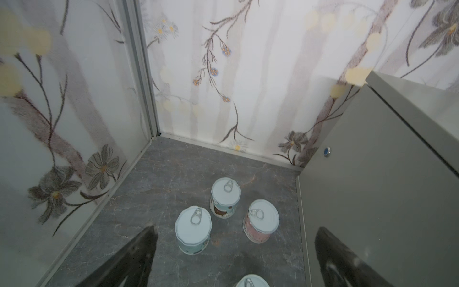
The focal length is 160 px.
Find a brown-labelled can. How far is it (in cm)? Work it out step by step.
Pixel: (225, 197)
Edges: (211, 195), (239, 200)
Size in pixels = sqrt((239 - 211)^2 + (200 - 195)^2) = 28 px
Actual size ≈ 7.0 cm
Distance from the camera = focal length * actual size / size in pixels = 160 * 7.0 / 28 = 40.0 cm
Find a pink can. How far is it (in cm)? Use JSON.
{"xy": [260, 221], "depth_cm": 36.7}
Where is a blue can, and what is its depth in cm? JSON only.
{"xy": [193, 233], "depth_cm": 32.3}
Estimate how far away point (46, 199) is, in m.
0.30
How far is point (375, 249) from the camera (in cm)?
22.4
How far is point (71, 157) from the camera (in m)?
0.33
